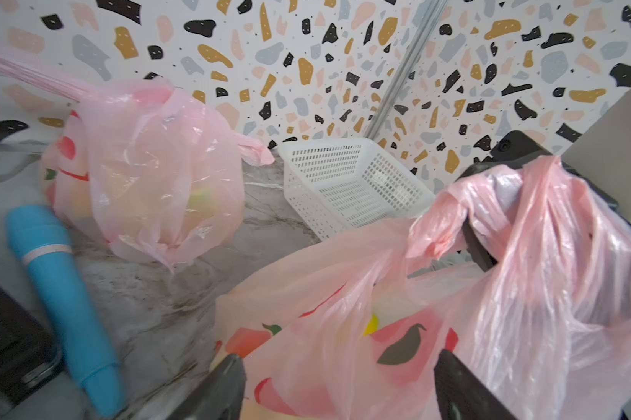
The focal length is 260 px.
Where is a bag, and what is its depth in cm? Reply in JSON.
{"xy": [141, 169], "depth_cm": 25.7}
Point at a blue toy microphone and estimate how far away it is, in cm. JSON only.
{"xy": [36, 232], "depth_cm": 26.9}
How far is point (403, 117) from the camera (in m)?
0.833
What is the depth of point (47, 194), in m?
0.311
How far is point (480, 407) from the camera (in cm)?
6.5
